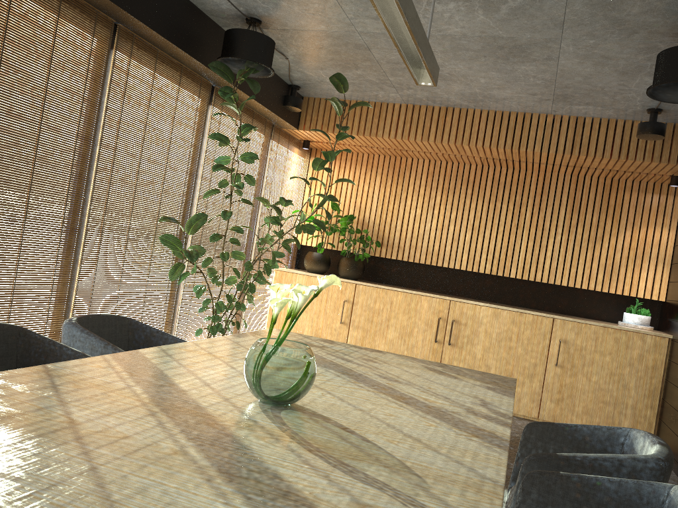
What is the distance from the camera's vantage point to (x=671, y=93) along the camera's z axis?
4.09m

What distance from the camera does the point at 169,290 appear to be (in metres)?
5.76

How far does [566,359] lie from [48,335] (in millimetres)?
5457

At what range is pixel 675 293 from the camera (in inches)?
264

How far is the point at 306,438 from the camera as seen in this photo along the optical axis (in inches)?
77.6

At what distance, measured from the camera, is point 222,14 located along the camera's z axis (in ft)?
16.9

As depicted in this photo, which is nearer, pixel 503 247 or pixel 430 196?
pixel 503 247

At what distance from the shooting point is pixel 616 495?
220cm

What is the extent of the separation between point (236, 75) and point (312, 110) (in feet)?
5.63

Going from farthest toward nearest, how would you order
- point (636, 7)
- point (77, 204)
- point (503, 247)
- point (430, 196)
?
point (430, 196) > point (503, 247) > point (77, 204) > point (636, 7)

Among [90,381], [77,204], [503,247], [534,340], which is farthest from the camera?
[503,247]

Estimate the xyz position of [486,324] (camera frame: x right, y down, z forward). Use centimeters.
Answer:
(180, 86, 714)

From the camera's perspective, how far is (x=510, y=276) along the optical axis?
25.2 ft

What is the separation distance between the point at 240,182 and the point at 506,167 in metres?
3.83

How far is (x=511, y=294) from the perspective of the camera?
785 centimetres

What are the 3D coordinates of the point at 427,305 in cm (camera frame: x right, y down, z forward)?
(111, 65, 738)

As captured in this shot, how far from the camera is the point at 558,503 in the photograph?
89.5 inches

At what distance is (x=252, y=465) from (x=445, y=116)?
593 cm

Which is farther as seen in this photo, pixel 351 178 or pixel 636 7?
pixel 351 178

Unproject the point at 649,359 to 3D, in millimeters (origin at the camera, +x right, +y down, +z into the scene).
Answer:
(3487, 1185, 6587)

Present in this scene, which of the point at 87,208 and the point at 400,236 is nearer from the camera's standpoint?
the point at 87,208

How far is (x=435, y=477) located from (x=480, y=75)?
467 cm

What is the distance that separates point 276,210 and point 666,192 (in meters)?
4.74
